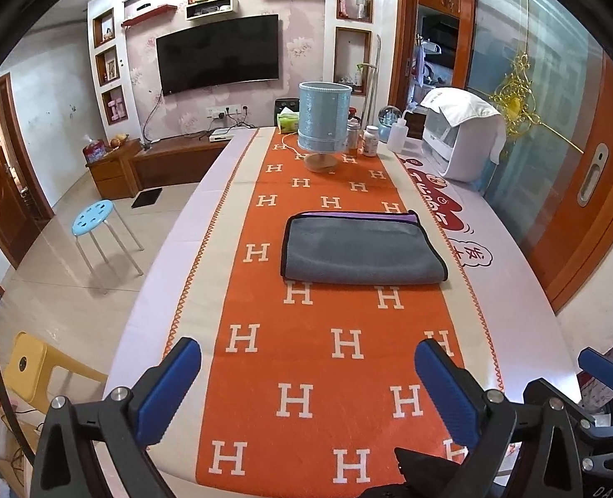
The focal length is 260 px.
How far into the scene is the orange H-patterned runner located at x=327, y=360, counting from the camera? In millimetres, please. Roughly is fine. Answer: 322
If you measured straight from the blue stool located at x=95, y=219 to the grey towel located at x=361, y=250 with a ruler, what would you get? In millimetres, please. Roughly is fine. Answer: 1388
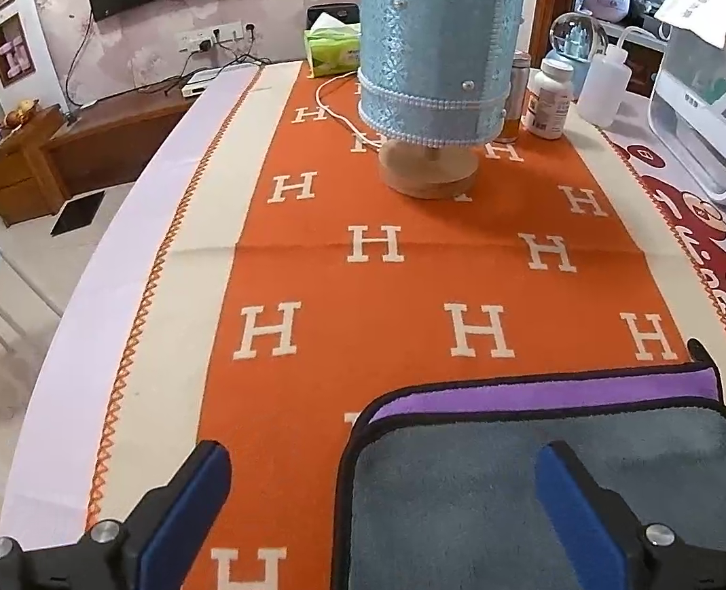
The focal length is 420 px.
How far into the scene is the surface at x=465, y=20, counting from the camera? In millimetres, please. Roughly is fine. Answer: 243
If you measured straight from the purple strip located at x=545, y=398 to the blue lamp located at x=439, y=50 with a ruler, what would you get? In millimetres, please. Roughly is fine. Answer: 253
